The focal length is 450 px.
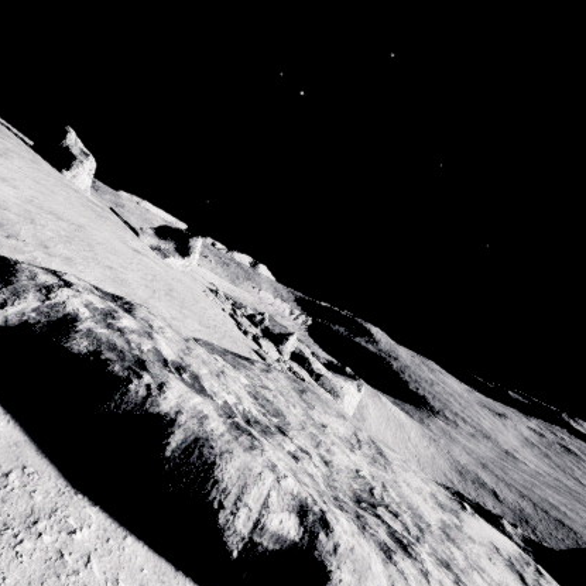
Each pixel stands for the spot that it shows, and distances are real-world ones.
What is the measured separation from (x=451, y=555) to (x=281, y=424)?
4.50 meters

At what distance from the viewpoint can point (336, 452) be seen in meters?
10.3

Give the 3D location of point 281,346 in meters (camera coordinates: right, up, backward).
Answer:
(-1.19, -5.79, -45.73)

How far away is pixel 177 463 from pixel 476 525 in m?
10.9

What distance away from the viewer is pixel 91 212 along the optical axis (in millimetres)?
18181

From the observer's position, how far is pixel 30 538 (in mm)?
3335

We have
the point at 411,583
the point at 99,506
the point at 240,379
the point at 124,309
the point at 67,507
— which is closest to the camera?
the point at 67,507

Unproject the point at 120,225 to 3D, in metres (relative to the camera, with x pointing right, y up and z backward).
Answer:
(-8.57, 3.18, -22.72)

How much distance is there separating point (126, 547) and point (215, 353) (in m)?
7.88

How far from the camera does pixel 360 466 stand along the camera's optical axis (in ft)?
34.3

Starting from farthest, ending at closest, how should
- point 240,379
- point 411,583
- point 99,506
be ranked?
point 240,379, point 411,583, point 99,506

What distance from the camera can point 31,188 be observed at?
13.5m

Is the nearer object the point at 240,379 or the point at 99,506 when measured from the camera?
the point at 99,506

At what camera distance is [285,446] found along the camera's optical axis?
7516 millimetres

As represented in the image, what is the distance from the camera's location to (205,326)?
15834 millimetres

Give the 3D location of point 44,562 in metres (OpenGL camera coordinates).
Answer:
(-1.90, -2.08, -3.24)

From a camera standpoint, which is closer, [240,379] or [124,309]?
[124,309]

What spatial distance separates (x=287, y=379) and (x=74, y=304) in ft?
29.5

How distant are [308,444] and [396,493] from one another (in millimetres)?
2714

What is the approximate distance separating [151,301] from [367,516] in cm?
814

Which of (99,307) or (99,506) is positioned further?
(99,307)

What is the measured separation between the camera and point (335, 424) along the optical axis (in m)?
12.4

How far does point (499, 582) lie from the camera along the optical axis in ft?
31.2
